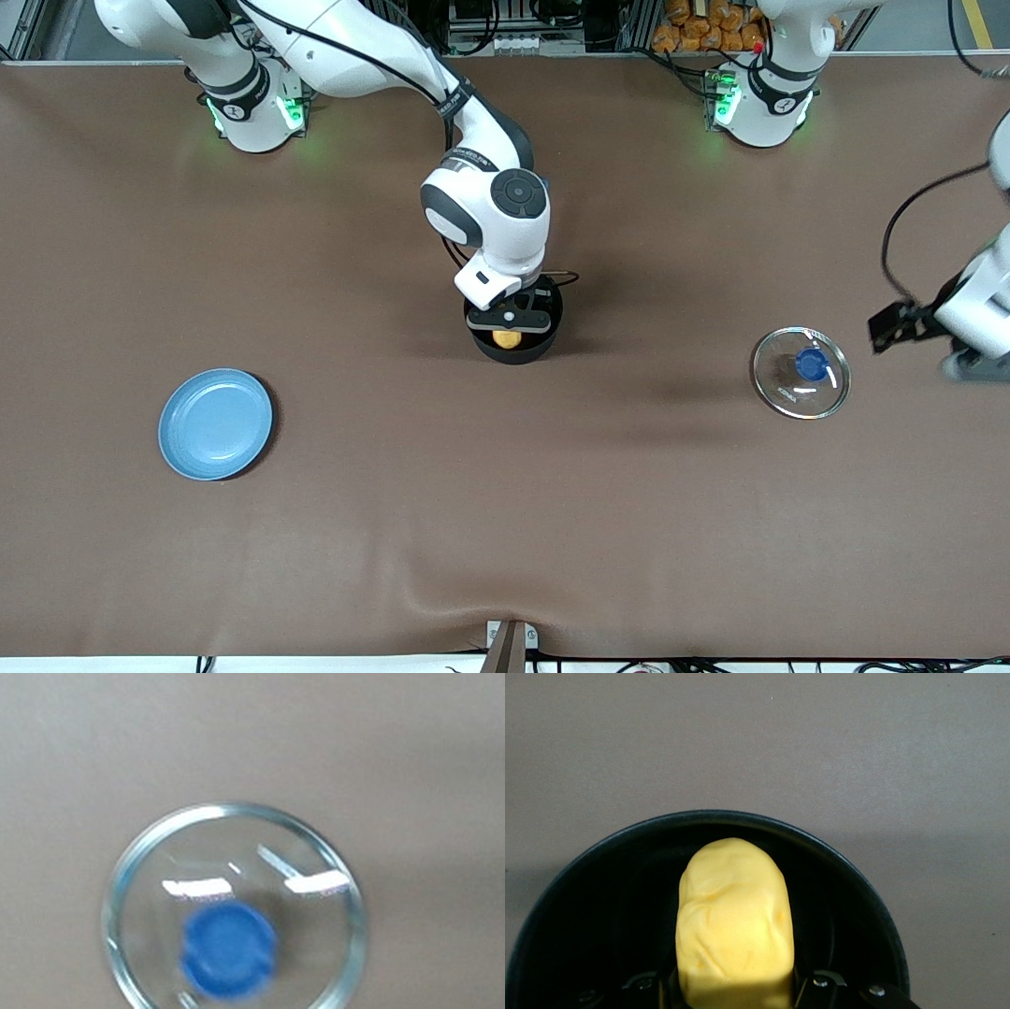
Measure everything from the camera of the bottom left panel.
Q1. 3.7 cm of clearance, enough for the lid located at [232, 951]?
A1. No

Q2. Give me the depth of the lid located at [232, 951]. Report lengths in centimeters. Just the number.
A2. 45.3

